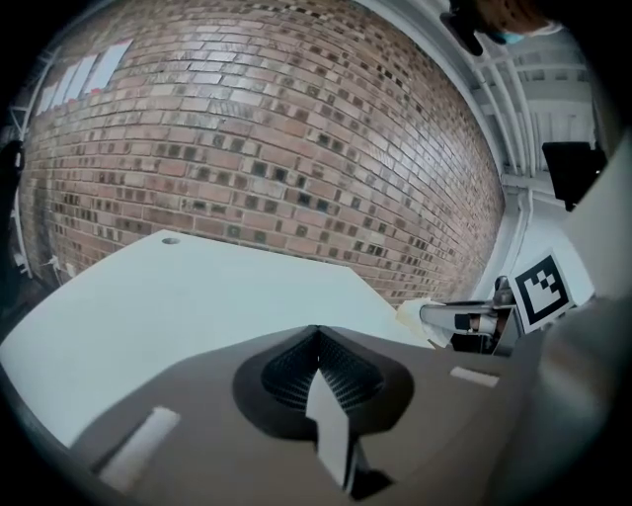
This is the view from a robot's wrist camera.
Query: How far does the spot at <236, 311> lie from the point of view of this shot?
Result: 237 millimetres
Query: Compute the depth of the spot at <324, 369> in camera coordinates.
Result: 93 millimetres
Query: Compute the depth of the spot at <363, 346> in camera coordinates.
Result: 75 millimetres
Query: What's the camera's distance to the spot at <353, 369>?
Result: 68 millimetres
